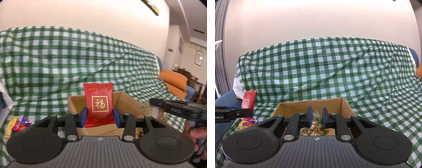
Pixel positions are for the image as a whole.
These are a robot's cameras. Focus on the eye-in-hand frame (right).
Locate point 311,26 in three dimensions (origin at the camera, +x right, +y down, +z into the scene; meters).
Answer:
(-0.052, -0.494, 0.682)

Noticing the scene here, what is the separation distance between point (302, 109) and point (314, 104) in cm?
5.9

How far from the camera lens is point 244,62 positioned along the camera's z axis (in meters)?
0.552

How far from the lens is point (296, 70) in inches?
24.97

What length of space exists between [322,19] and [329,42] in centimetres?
25.5

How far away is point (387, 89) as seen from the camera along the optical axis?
617 mm

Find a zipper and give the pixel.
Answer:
[225, 131]

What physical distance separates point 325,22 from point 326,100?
2.155 ft

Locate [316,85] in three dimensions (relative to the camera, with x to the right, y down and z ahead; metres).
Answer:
(-0.005, -0.008, 0.630)

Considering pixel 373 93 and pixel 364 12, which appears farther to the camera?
pixel 364 12

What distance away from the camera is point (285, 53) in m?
0.622

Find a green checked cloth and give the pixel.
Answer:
(331, 72)

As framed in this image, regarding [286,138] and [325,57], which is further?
[325,57]

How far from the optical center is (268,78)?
1.911 ft

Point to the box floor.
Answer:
[331,132]

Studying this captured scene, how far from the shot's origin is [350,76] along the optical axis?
643 millimetres

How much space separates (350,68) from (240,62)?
82.7 cm

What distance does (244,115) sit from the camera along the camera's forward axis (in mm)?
140

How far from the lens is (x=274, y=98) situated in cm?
63.0

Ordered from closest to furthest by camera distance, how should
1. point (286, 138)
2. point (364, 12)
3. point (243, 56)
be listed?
point (286, 138), point (243, 56), point (364, 12)
